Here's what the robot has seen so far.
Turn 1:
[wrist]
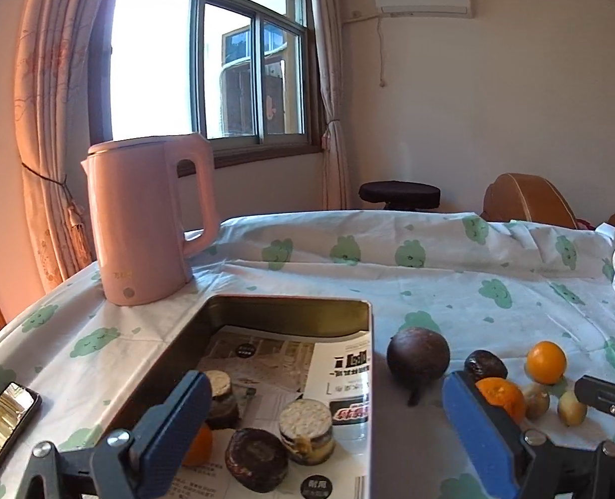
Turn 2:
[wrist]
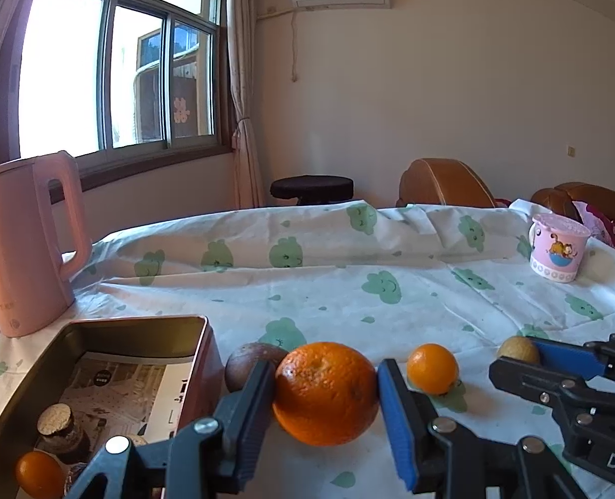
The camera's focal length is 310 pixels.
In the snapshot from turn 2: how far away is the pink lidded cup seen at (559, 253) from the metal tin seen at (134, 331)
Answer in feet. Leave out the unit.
1.7
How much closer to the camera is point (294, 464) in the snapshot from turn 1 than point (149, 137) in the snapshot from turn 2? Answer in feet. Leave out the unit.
4.6
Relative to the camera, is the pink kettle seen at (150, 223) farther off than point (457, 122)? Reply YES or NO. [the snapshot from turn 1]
NO.
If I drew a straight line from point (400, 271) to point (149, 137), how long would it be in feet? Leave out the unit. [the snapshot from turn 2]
5.7
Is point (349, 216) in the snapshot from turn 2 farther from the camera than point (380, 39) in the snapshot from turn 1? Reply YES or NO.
NO.
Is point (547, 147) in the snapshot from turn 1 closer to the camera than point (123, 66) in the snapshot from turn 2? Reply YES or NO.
NO.
